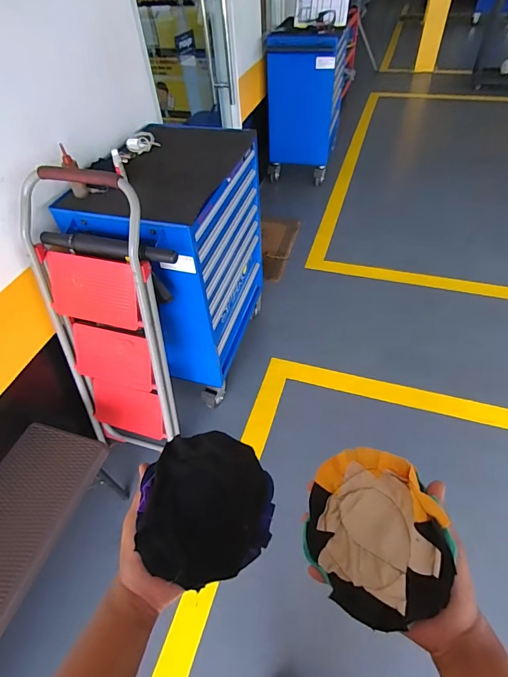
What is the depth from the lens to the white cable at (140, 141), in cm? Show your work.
Opposite edges: (127, 150), (154, 137)
Physical span parallel to the image plane ~ 10.6 cm
Span in the image = sqrt((154 - 127)**2 + (150 - 137)**2) = 30 px
Focal length ~ 370 px
Depth = focal length * physical span / span in the image = 370 * 10.6 / 30 = 130.7 cm
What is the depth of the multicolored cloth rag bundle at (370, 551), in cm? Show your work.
Opposite edges: (379, 450), (379, 632)
Physical span parallel to the image plane ~ 18.6 cm
Span in the image = 632 - 450 = 182 px
Depth = focal length * physical span / span in the image = 370 * 18.6 / 182 = 37.8 cm
